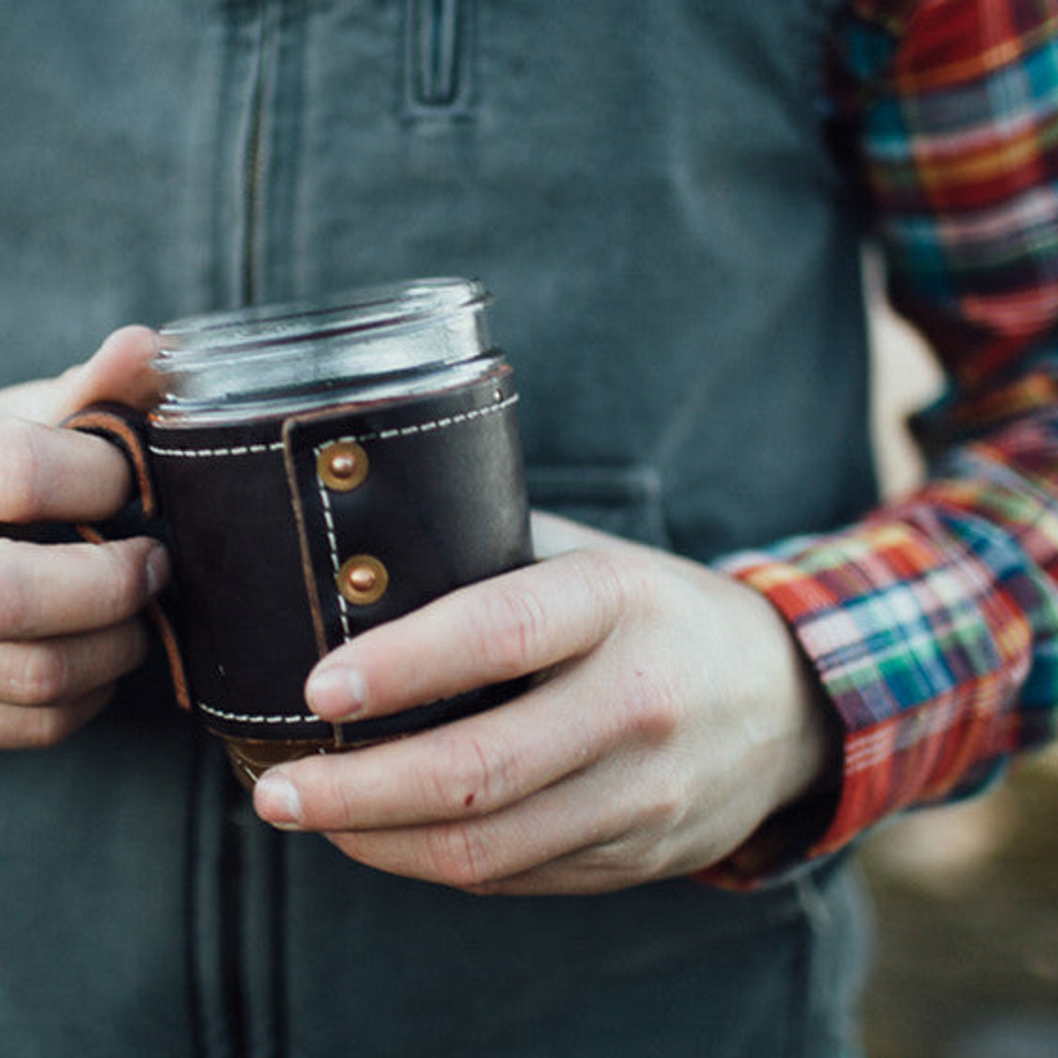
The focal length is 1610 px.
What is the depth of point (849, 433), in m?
0.52
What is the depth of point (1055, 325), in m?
0.50
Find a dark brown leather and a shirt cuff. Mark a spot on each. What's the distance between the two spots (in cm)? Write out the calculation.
Dark brown leather: at (308, 537), depth ≈ 34.8 cm
Shirt cuff: at (887, 671), depth ≈ 42.7 cm
Offset across the image ≈ 15.6 cm
Depth offset = 42.7 − 34.8 = 7.9 cm
Total distance = √(offset across the image² + depth offset²) = √(15.6² + 7.9²) = 17.5 cm
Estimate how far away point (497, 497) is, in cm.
36.1
